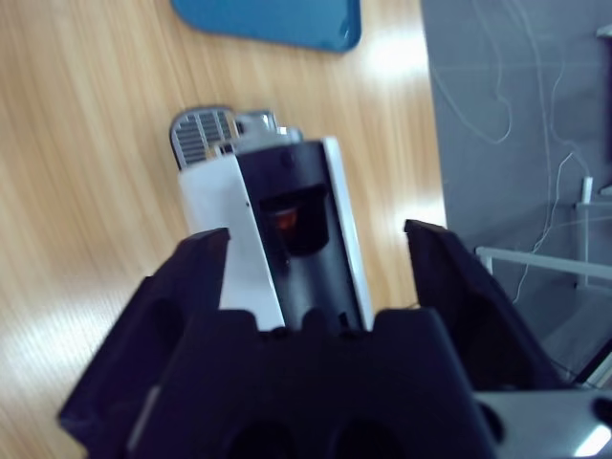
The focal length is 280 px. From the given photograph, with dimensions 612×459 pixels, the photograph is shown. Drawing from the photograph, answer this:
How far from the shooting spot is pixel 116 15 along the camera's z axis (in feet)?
0.899

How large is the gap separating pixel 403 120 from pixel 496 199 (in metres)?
1.668

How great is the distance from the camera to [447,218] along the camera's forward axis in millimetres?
1594

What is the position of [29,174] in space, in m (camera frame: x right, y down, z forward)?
(-0.269, -0.065, 0.261)

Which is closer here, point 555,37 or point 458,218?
point 458,218

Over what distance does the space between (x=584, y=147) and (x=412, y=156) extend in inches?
107.41

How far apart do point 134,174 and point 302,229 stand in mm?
238

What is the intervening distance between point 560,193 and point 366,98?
246.8cm

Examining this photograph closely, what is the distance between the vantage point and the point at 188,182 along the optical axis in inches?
6.04

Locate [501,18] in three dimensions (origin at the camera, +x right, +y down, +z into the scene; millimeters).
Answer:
(1095, -1314, 1611)

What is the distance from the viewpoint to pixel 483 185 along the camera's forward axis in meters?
1.701

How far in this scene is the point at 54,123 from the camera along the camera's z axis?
0.265 meters

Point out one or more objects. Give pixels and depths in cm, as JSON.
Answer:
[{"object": "white coffee machine", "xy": [277, 248], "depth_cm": 15.1}, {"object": "orange capsule", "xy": [285, 218], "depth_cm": 15.5}]

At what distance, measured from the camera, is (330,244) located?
0.542 ft

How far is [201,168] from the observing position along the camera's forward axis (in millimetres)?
144

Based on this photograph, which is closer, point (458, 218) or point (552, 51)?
point (458, 218)

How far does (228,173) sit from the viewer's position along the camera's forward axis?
14.0cm

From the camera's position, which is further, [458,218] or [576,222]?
[576,222]
